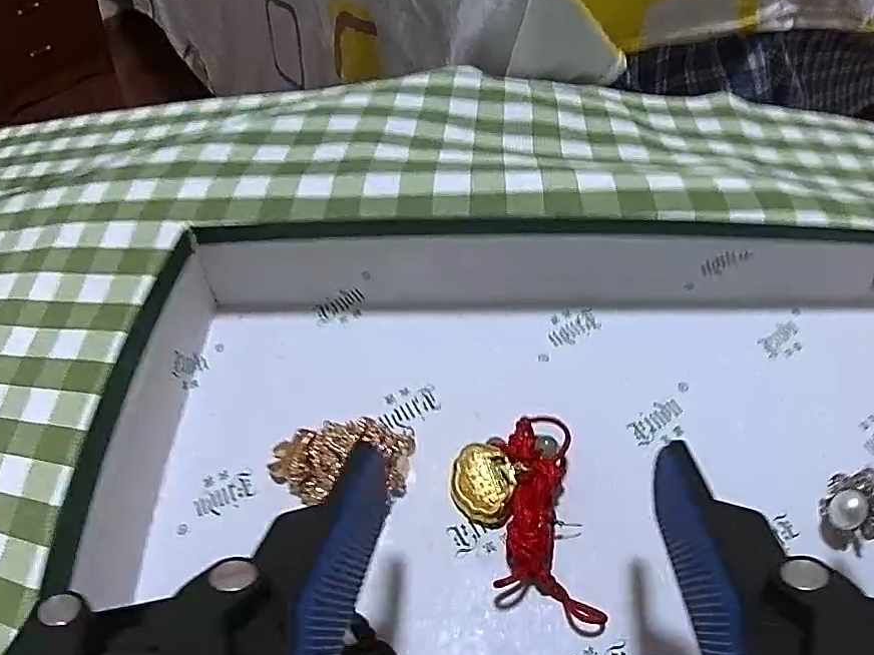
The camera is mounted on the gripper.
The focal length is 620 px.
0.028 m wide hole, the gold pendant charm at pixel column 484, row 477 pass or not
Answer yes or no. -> yes
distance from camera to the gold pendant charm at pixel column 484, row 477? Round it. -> 0.15 m
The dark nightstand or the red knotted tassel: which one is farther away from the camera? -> the dark nightstand
